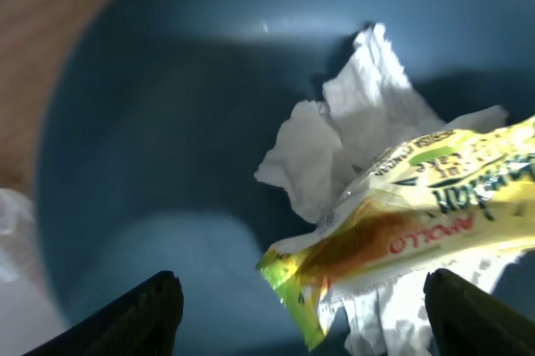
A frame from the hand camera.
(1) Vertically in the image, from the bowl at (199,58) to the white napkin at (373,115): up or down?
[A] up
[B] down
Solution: B
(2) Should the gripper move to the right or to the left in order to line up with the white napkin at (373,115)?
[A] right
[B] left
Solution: A
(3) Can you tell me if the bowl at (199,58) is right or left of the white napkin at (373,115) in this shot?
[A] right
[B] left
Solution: B
